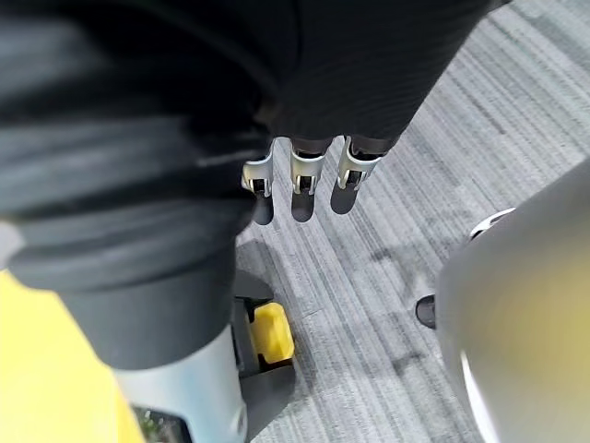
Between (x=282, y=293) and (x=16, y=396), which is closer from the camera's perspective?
(x=16, y=396)

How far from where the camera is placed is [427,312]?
0.526 metres

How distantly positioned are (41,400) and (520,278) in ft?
1.258

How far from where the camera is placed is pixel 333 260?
0.614m

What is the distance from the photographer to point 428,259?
0.546 m

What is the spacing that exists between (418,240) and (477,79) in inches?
14.30

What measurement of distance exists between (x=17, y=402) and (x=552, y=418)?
1.373ft

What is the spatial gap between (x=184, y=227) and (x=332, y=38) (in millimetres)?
43

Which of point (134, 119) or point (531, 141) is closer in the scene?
point (134, 119)

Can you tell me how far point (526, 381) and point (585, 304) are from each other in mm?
34

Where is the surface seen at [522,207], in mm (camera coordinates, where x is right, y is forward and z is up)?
(99, 116, 11)

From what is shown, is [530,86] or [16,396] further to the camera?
[530,86]

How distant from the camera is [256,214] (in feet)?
0.490

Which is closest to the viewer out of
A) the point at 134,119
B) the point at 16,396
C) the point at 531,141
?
the point at 134,119

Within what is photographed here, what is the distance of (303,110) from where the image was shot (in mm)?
70

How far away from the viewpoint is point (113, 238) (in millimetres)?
44

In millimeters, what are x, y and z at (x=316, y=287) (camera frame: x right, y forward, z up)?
(66, 614, -121)

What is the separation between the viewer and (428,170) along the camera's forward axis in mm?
583

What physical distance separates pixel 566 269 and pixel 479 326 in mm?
39

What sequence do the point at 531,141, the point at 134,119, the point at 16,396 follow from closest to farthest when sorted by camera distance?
the point at 134,119
the point at 16,396
the point at 531,141

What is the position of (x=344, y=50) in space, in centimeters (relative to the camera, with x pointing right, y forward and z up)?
(1.1, 5.4, 3.5)

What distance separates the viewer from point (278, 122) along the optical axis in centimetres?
7.5

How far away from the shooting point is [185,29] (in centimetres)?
3.8
